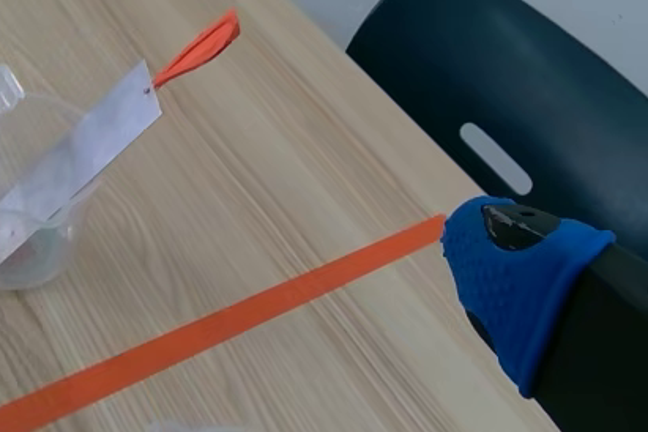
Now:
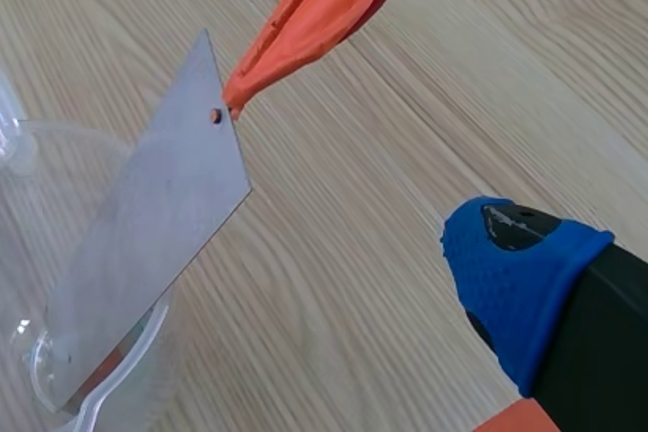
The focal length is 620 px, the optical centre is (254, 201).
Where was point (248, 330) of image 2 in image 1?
[111, 245]
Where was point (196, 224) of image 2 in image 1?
[129, 133]
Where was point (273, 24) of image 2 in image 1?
[179, 56]
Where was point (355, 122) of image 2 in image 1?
[183, 154]
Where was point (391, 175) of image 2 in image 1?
[200, 183]
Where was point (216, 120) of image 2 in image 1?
[146, 92]
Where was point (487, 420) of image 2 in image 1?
[239, 300]
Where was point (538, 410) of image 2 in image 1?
[265, 299]
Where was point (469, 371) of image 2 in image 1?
[232, 278]
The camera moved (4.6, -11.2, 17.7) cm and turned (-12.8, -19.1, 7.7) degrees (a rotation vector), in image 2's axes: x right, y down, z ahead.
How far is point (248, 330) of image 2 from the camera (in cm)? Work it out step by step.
Match in image 1: (111, 245)
Lens distortion: small
With the camera's turn undone = (111, 245) rotated by (12.8, 19.1, -7.7) degrees = (318, 110)
Shift in y = 110 − 330 = -220 px
Pixels from centre = 110 − 201 = -91 px
Depth = (focal length × move down − pixels from centre × move ahead) / shift = (620 × (-11.2) − (-91) × 17.7) / (-220) = (-6944 − (-1610.7)) / (-220) = -5333.3 / (-220) = 24.2 cm
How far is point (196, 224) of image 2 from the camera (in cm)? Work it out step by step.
Match in image 1: (129, 133)
Lens distortion: small
With the camera's turn undone = (129, 133) rotated by (12.8, 19.1, -7.7) degrees = (319, -8)
Shift in y = -8 − 224 = -232 px
Pixels from centre = -8 − 201 = -209 px
Depth = (focal length × move down − pixels from centre × move ahead) / shift = (620 × (-11.2) − (-209) × 17.7) / (-232) = (-6944 − (-3699.3)) / (-232) = -3244.7 / (-232) = 14.0 cm
